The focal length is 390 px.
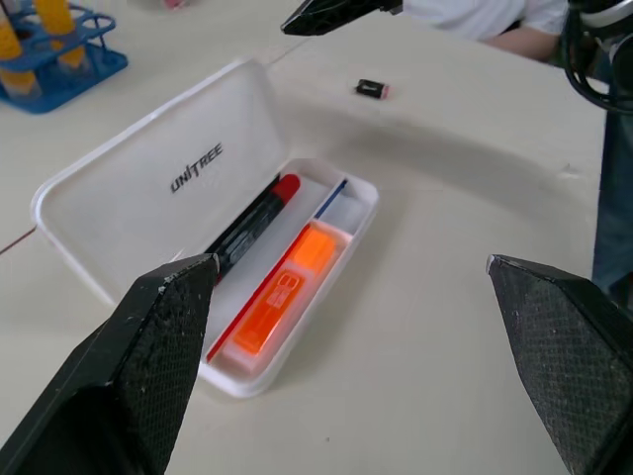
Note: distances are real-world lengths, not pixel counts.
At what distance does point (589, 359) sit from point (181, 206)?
0.241m

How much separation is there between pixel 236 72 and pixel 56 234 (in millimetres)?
165

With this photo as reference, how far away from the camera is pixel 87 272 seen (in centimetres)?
21.0

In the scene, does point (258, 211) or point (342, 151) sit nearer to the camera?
point (258, 211)

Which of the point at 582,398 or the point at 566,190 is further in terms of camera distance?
the point at 566,190

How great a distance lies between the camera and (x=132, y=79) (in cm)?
43.2

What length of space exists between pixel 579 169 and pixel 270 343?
1.266ft

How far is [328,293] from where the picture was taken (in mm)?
283

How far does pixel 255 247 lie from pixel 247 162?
0.223 ft

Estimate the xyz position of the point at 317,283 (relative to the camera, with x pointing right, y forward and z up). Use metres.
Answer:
(0.001, 0.271, -0.031)

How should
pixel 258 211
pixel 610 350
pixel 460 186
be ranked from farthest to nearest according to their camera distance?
pixel 460 186, pixel 258 211, pixel 610 350

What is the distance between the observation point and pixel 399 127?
0.423 meters

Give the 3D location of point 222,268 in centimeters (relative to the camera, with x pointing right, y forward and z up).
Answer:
(-6.4, 26.6, -2.0)

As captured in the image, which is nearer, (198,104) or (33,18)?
(198,104)

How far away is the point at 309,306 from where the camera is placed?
0.254m

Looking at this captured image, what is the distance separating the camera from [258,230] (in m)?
0.291

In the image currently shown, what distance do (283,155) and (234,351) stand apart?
175mm

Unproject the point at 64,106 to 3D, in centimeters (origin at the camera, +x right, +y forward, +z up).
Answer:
(-25.3, 39.0, 13.4)

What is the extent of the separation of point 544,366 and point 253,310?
0.628ft

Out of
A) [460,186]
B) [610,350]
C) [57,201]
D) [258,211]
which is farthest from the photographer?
[460,186]

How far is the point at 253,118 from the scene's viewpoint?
305 millimetres

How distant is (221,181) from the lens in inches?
11.26

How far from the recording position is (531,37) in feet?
3.037
